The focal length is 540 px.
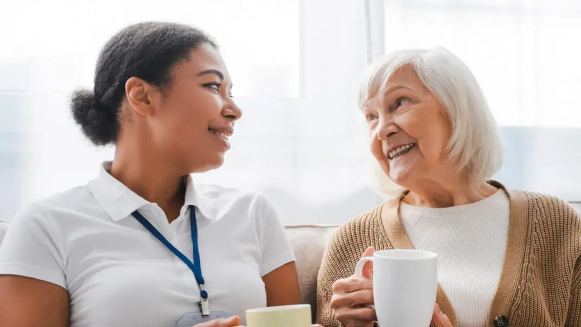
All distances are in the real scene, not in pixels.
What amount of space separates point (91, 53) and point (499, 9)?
1535 mm

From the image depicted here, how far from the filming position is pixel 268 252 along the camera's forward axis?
1239 millimetres

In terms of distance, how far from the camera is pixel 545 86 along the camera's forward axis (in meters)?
2.17

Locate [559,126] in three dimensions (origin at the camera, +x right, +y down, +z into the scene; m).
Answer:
(1.08, -0.15, 2.18)

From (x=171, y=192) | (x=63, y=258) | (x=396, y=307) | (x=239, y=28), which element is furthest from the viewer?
(x=239, y=28)

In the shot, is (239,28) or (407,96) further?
(239,28)

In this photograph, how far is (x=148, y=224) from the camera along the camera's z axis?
3.64 feet

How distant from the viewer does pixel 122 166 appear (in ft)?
3.96

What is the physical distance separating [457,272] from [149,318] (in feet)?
2.23

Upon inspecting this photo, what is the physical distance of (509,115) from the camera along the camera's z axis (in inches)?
84.0

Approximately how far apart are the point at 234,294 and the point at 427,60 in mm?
721

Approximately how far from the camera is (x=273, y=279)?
1216 millimetres

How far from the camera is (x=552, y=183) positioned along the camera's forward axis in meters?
2.18

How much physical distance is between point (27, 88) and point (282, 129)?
0.81 metres

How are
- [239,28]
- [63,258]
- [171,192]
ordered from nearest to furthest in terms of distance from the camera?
[63,258] < [171,192] < [239,28]

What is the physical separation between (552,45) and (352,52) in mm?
878

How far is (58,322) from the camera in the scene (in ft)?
3.28

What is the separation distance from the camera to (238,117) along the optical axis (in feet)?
3.94

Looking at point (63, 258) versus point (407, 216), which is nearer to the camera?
point (63, 258)

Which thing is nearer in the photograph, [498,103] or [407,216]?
[407,216]

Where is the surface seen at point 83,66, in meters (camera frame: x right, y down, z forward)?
(-0.65, -0.30, 1.68)

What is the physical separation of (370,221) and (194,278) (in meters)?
0.49

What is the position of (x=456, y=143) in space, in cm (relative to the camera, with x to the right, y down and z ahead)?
(40, -5, 130)
